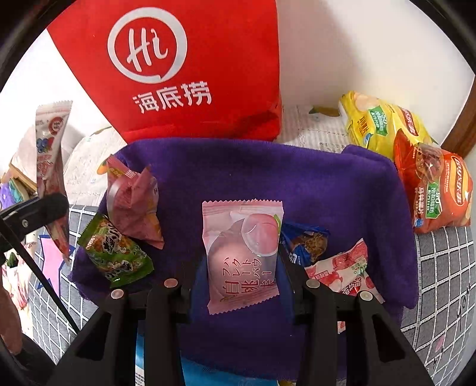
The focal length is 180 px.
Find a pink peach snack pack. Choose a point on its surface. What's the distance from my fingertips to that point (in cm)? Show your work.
Where the fingertips would meet: pixel (243, 252), depth ≈ 12.9 cm
Pink peach snack pack: pixel (240, 231), depth ≈ 10.5 cm
Forward = object depth − fingertip depth = 10.5 − 12.9 = -2.4 cm
Right of the fingertips ≈ -0.2 cm
Down from the fingertips ≈ -2.0 cm
Total distance = √(forward² + right² + down²) = √((-2.4)² + (-0.2)² + (-2.0)²) = 3.1 cm
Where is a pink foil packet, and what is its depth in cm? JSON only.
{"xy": [133, 192], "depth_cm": 14.5}
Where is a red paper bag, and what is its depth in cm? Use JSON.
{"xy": [194, 67], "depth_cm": 12.3}
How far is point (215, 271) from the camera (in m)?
0.10
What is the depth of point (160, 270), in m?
0.17
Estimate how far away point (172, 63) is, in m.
0.12
